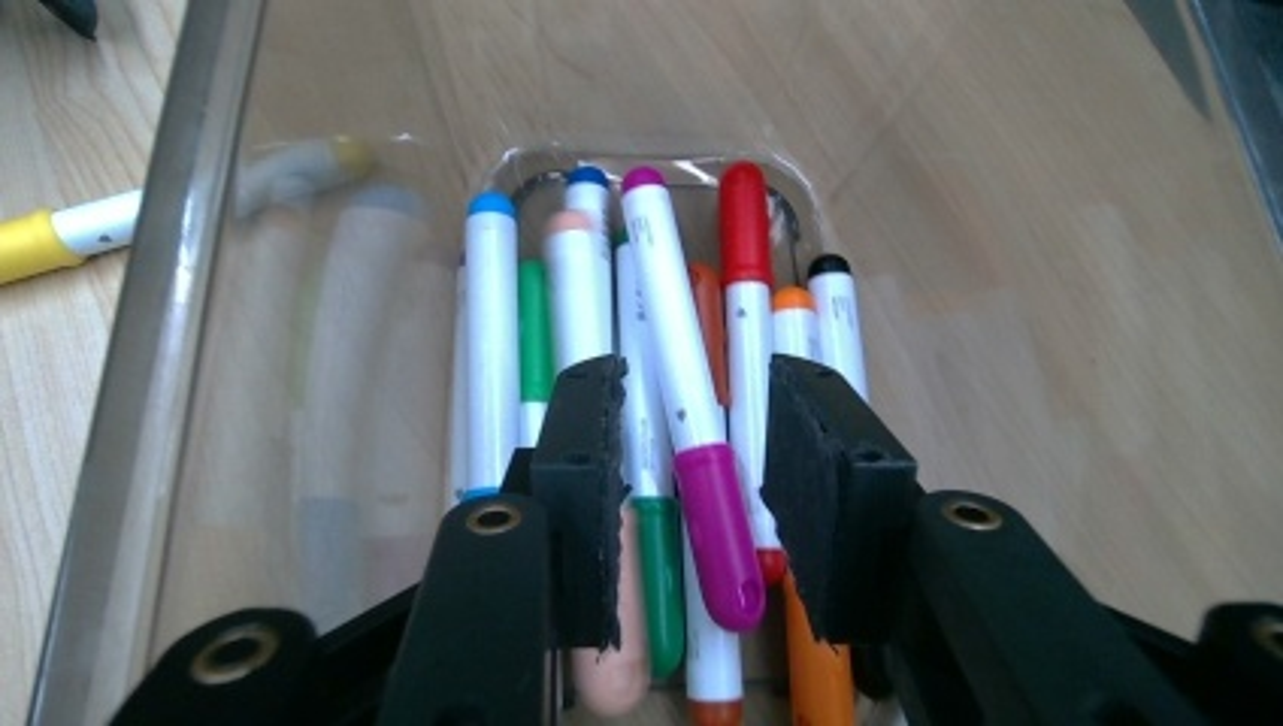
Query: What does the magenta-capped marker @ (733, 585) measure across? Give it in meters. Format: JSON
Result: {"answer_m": 0.015}
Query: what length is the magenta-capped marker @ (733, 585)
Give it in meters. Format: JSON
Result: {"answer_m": 0.048}
